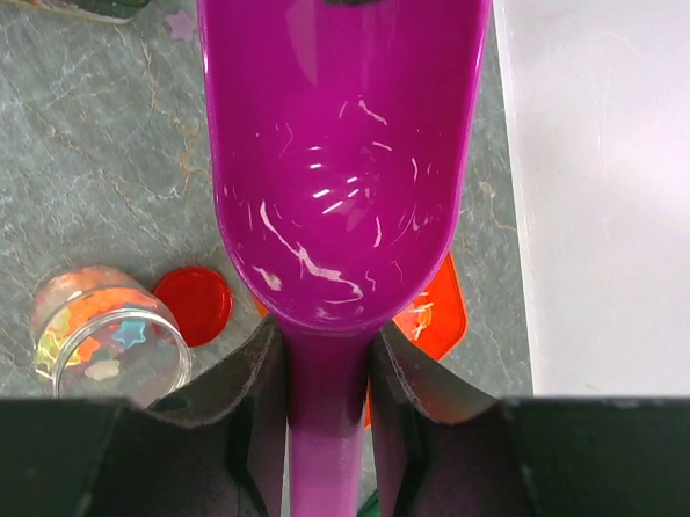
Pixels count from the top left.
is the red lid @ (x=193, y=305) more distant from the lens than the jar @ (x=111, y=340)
Yes
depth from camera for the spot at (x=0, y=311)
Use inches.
Around 11.3 in
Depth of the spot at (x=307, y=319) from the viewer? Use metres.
Around 0.111 m
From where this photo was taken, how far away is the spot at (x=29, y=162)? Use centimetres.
Around 28.3 cm
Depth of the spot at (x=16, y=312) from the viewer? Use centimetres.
Around 29.1 cm
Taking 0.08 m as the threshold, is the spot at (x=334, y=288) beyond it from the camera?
Yes
